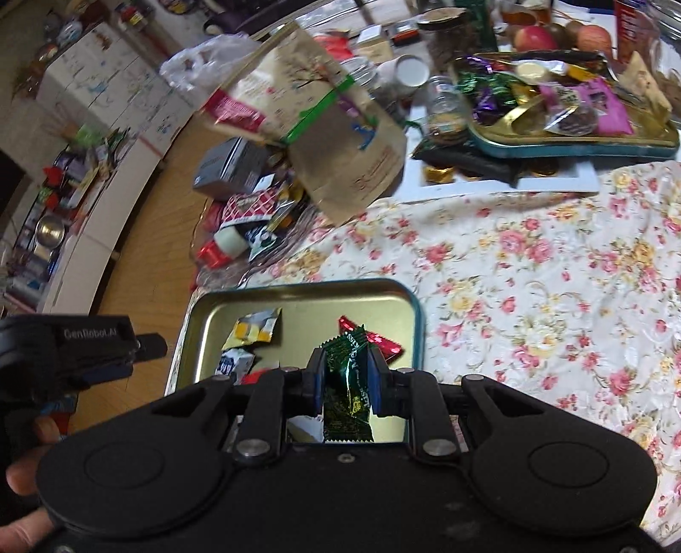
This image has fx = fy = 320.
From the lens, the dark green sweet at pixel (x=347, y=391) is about 5 in away.
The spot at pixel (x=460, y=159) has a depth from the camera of 13 in.
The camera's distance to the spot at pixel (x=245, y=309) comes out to 15 in.
